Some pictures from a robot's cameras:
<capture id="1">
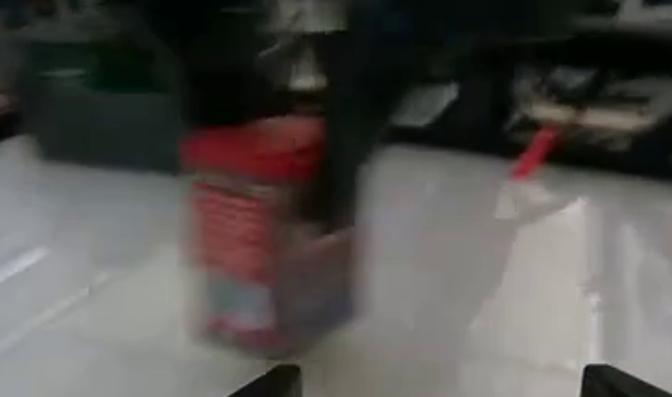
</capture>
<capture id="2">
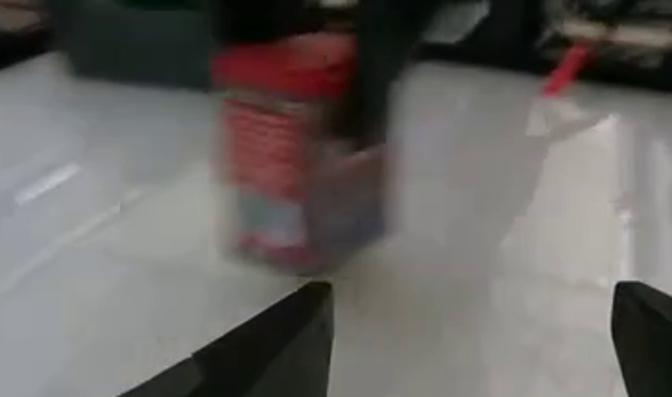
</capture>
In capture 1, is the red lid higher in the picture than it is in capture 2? no
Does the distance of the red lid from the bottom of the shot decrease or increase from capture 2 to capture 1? decrease
